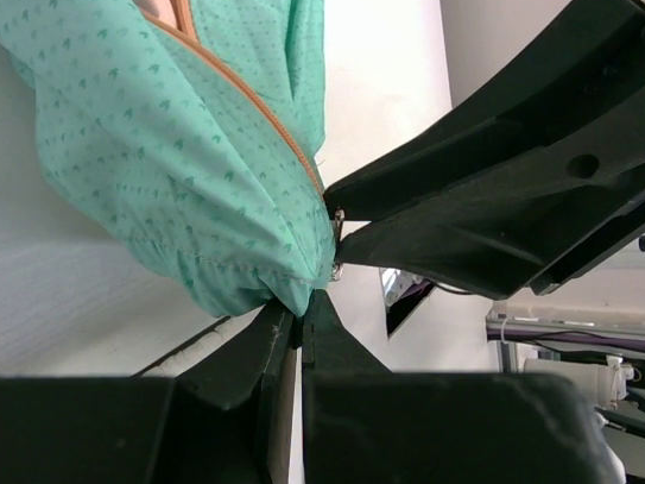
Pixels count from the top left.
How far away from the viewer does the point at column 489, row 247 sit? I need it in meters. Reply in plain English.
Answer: Around 0.187 meters.
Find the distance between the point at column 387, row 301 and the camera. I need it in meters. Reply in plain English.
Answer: 0.527 meters.
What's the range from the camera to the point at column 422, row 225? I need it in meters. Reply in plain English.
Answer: Roughly 0.160 meters.
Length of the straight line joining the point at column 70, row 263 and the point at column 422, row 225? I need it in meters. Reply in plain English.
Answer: Estimated: 0.165 meters.
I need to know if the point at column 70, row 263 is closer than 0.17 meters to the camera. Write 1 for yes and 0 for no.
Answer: 0
